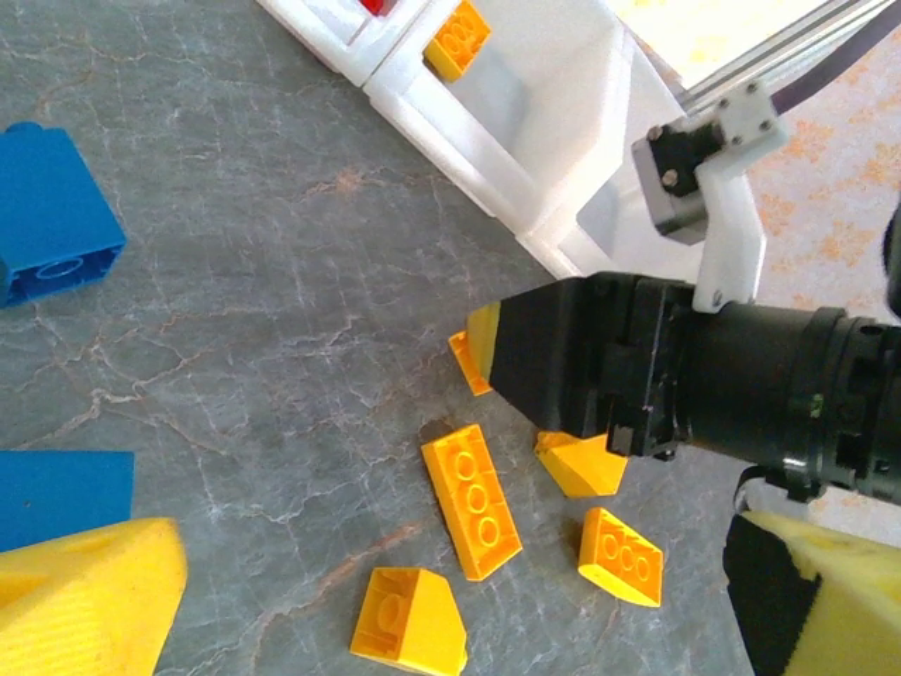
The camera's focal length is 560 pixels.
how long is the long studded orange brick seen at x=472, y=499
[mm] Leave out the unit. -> 64
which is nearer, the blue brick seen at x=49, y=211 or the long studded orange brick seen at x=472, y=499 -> blue brick
